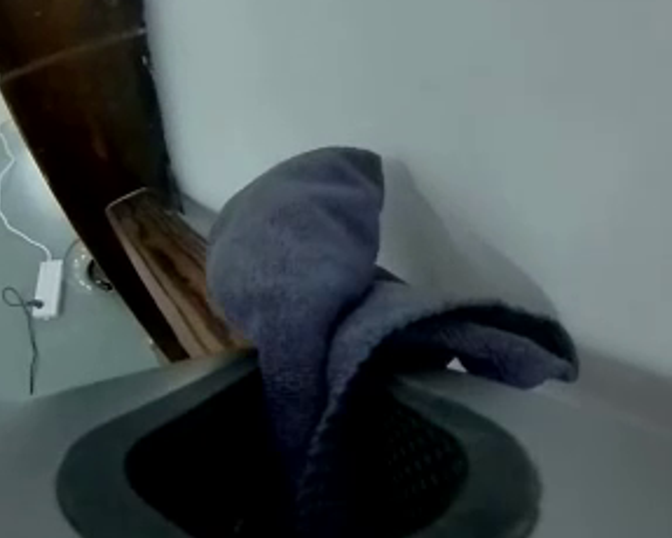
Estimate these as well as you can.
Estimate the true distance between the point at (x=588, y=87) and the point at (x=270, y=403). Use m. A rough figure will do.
About 0.12 m.
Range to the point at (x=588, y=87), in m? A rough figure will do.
About 0.07 m.
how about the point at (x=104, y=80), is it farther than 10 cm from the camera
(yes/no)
Yes.
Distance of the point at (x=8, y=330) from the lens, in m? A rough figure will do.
About 1.17 m.
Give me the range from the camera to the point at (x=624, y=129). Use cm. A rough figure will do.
About 7 cm.
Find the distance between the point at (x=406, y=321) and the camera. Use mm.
About 95 mm.
